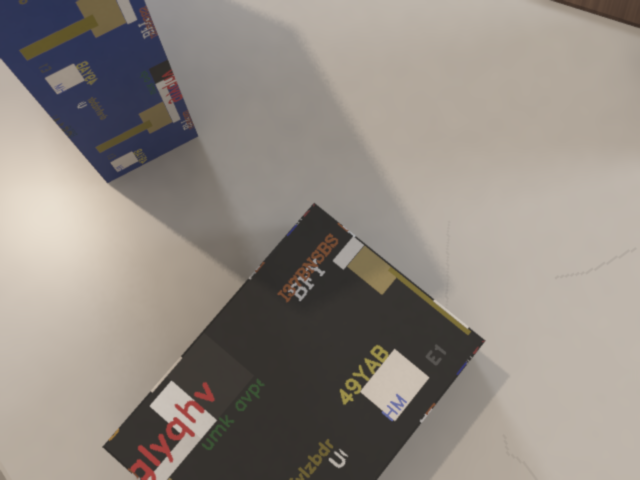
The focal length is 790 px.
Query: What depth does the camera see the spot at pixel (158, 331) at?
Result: 248 mm
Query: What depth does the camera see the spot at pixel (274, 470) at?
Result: 214 mm
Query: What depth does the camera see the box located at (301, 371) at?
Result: 220 mm
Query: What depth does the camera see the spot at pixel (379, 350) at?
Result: 221 mm
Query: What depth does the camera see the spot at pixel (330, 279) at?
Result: 226 mm
